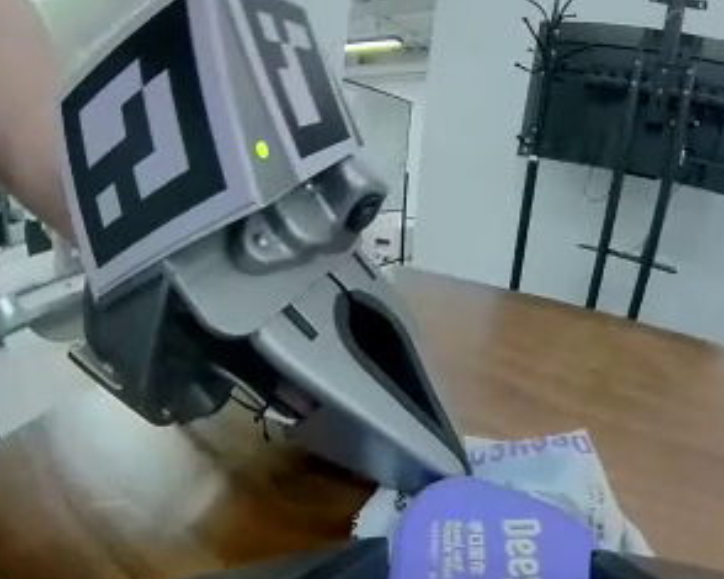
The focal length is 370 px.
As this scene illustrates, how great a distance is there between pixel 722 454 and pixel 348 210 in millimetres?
270

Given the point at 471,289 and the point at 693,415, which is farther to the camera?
the point at 471,289

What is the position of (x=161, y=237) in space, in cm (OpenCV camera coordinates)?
(-5.7, -1.6, 11.1)

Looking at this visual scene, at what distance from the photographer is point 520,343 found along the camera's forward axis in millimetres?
303

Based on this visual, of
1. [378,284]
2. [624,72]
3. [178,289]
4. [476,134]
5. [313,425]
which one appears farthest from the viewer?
[476,134]

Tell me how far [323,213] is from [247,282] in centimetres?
4.0

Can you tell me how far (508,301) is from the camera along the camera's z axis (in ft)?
1.27

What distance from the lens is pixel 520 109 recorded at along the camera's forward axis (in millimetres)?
1865

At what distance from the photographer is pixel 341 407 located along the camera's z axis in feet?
0.42

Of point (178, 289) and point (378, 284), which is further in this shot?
point (378, 284)

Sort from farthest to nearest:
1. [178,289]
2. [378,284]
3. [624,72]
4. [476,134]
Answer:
[476,134]
[624,72]
[378,284]
[178,289]

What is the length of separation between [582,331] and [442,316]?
0.460 feet

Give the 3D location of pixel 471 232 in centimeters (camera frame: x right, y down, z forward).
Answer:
(63.8, -35.6, 222.1)

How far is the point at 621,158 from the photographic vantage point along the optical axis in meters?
1.30

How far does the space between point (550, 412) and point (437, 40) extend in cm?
247.0

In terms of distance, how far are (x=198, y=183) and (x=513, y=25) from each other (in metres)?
2.35

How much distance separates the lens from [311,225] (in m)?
0.14

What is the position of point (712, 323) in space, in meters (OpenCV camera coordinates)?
(1.771, 0.095, 1.368)

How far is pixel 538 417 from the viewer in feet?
0.69

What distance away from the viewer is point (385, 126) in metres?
2.91

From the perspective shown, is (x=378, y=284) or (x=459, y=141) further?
(x=459, y=141)

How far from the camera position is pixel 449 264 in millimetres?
2384
